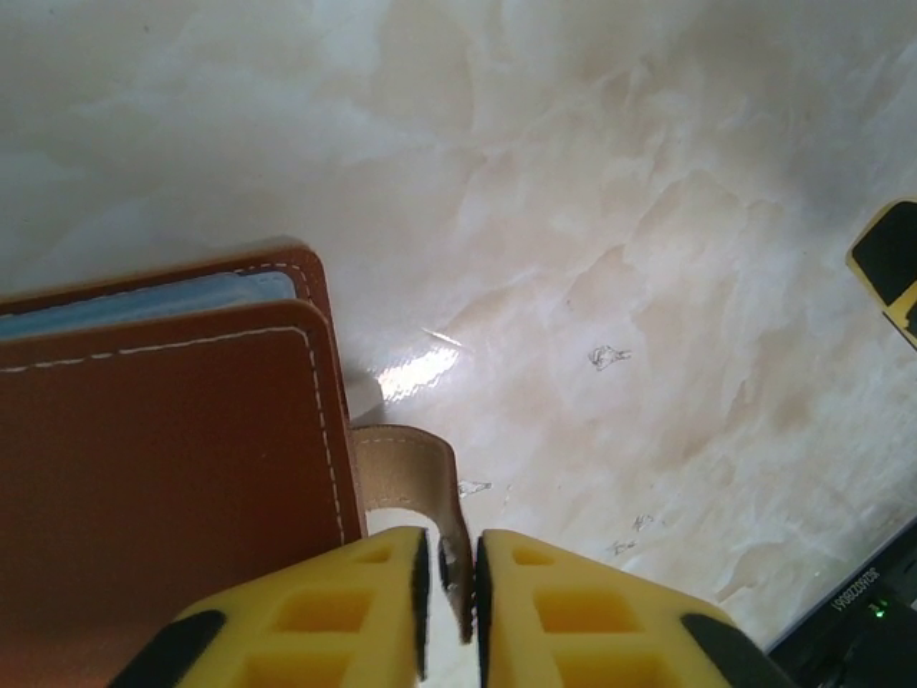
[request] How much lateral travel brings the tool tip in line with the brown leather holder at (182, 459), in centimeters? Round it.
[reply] About 4 cm to the left, I think.
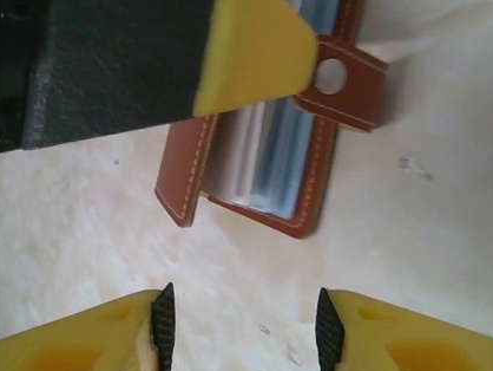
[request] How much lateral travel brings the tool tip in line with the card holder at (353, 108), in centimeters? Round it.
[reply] About 3 cm to the right, I think.
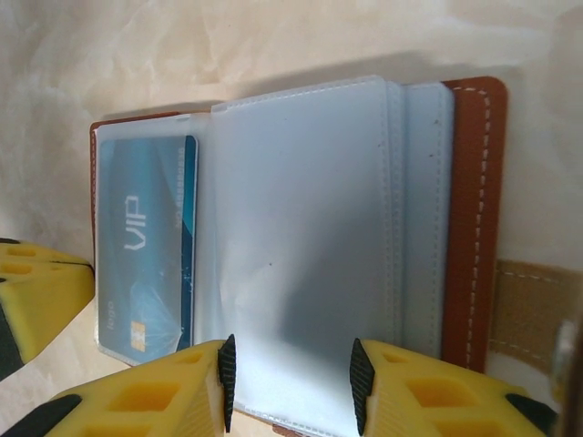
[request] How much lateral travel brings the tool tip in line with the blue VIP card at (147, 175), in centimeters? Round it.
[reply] About 5 cm to the left, I think.
